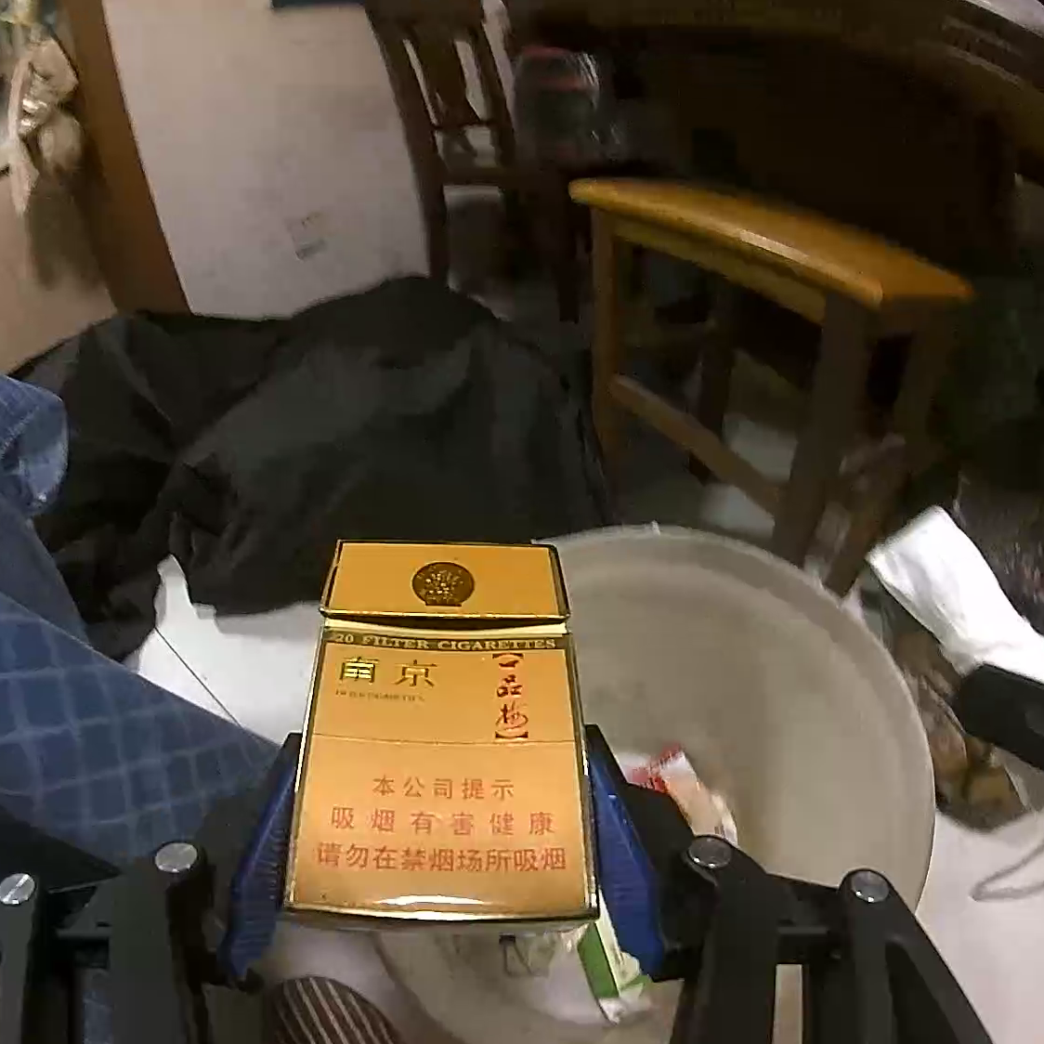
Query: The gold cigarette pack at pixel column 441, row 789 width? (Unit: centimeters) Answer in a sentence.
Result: Width-wise, the gold cigarette pack at pixel column 441, row 789 comes in at 5.5 cm.
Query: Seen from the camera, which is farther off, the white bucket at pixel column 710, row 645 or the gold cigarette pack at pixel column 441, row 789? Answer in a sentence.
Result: Between the white bucket at pixel column 710, row 645 and the gold cigarette pack at pixel column 441, row 789, the more distant from the lens is the white bucket.
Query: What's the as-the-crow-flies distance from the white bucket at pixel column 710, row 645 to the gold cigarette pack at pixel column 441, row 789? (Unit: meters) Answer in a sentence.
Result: In the real scene, the white bucket at pixel column 710, row 645 and the gold cigarette pack at pixel column 441, row 789 are separated by 0.254 m, point to point.
